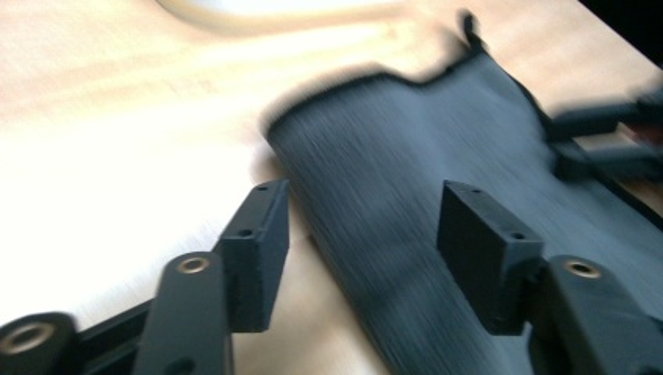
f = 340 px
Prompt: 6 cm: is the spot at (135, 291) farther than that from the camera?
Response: yes

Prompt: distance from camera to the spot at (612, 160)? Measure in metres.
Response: 0.165 m

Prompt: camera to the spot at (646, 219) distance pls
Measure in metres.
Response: 0.189 m

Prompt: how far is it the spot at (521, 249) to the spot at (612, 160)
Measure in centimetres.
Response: 14.2 cm

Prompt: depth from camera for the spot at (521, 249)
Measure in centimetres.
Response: 6.8 cm

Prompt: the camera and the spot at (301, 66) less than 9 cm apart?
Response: no

